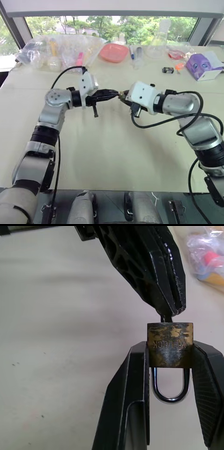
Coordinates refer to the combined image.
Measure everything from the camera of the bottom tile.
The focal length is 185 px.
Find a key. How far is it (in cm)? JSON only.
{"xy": [166, 318], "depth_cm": 10.9}
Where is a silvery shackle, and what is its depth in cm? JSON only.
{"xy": [171, 399], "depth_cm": 10.4}
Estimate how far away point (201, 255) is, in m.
0.39
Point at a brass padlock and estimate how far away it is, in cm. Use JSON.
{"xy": [170, 345], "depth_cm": 9.6}
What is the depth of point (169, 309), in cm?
10.1
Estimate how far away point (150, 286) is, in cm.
9.7
